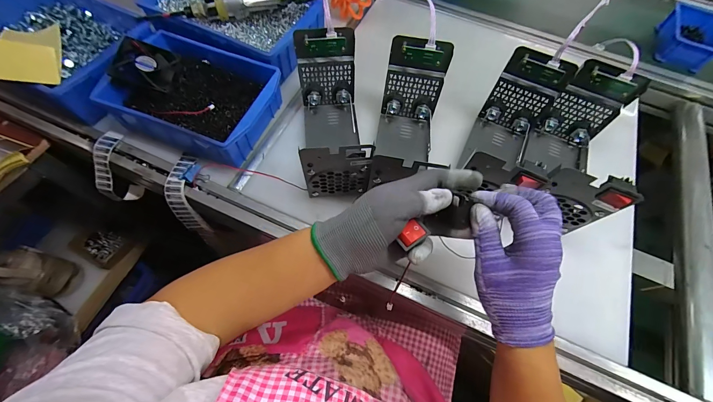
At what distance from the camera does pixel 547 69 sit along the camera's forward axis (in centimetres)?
43.8

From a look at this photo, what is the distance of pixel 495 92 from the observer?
20.31 inches

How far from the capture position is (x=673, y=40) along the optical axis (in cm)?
62.8

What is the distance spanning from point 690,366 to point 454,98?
2.112 feet

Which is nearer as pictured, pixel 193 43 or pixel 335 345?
pixel 335 345

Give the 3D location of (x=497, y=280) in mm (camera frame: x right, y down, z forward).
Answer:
(127, 71, 274)

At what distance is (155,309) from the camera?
0.289 meters

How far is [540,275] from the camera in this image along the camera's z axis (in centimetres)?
26.2

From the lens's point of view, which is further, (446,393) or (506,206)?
(446,393)

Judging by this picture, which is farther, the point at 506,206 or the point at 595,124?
the point at 595,124

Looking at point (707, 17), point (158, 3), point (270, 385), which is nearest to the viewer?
point (270, 385)

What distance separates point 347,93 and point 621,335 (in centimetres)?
54.8

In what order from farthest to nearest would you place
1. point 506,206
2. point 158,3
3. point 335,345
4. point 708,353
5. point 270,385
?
point 158,3 > point 708,353 > point 335,345 > point 506,206 > point 270,385

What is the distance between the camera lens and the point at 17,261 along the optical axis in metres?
0.707

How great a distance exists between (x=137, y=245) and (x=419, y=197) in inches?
37.72

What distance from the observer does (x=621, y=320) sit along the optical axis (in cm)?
43.6

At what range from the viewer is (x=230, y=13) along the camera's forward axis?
0.530m

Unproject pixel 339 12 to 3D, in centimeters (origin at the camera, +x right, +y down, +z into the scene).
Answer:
(-3.6, -40.1, 65.1)

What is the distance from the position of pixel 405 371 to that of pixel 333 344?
15.2cm

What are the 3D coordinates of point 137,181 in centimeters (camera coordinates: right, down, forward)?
(-40.5, -3.6, 56.7)

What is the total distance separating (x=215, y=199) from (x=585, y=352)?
576 millimetres

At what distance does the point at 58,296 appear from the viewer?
2.742 ft

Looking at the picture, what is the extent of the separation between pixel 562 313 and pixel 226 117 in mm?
623
